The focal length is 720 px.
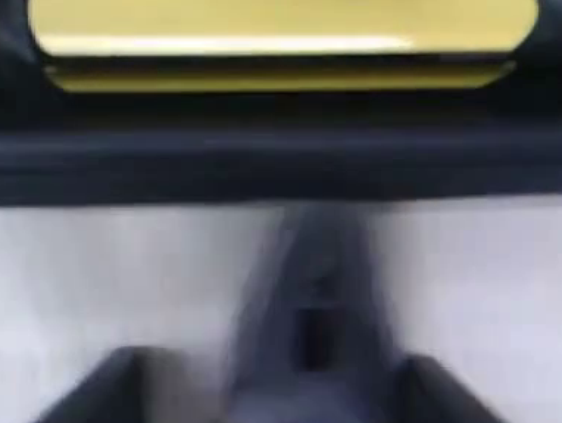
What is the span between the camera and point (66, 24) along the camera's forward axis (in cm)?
8.9

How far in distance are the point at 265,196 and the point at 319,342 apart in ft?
0.08

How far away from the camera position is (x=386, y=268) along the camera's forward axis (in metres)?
0.12

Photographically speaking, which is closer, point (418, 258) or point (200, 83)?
point (200, 83)

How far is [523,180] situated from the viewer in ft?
0.32

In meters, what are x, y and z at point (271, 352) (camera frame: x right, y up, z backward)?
(-0.001, -0.020, -0.103)

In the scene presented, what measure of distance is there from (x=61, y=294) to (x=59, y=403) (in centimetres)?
2.8

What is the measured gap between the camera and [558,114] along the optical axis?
0.10m

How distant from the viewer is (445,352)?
12.6 centimetres

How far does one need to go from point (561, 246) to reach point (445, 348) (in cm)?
2.6

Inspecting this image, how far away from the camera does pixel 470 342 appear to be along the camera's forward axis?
0.13 m

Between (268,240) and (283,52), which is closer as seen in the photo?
(283,52)

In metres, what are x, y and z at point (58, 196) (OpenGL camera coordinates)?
(-0.028, 0.002, -0.091)

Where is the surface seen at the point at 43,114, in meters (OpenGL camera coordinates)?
(-0.031, 0.013, -0.093)

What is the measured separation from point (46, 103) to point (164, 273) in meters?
0.04

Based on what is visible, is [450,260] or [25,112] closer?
[25,112]

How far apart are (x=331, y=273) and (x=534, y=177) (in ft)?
0.10

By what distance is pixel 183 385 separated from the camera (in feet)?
0.40

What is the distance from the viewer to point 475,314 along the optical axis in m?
0.12

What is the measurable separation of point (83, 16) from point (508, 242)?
0.250ft

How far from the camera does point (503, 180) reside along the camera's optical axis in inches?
3.87
